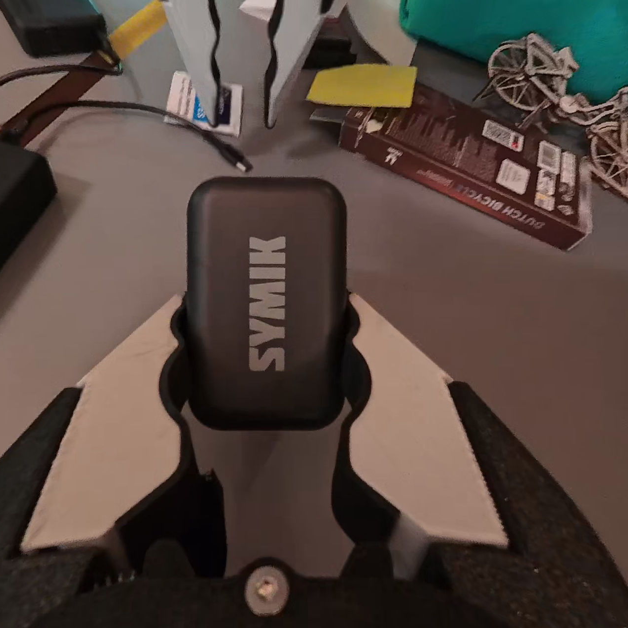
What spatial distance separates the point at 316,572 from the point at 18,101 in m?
0.32

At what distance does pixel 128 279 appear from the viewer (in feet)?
0.65

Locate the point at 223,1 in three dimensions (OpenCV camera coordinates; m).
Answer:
(-0.087, -0.290, 0.380)

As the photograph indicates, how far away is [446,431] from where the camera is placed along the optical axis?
82 millimetres

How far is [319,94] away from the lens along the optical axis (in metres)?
0.32

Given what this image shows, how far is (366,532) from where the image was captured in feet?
0.24

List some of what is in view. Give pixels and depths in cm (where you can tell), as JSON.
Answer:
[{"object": "yellow note", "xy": [365, 84], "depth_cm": 32.2}, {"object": "black cable plug", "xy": [236, 162]}, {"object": "grey table", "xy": [466, 372]}, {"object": "dark brown carton", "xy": [466, 166], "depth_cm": 29.8}, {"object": "small bicycle model", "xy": [600, 115], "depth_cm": 38.9}, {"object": "small black case", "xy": [266, 302], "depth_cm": 11.3}]

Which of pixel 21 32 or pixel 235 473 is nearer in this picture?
pixel 235 473

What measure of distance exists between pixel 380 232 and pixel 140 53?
0.759ft

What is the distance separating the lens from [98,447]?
7.1cm

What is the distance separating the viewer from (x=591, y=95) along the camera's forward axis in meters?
0.43

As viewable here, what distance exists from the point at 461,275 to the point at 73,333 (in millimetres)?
226

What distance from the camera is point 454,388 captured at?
0.309ft

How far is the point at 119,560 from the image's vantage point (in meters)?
0.06

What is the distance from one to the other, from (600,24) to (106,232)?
1.438 feet

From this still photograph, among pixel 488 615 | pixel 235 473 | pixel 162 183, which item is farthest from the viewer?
pixel 162 183

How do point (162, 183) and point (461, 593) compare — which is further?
point (162, 183)

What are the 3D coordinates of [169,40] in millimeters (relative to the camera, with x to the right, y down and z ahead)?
(-119, -220, 323)
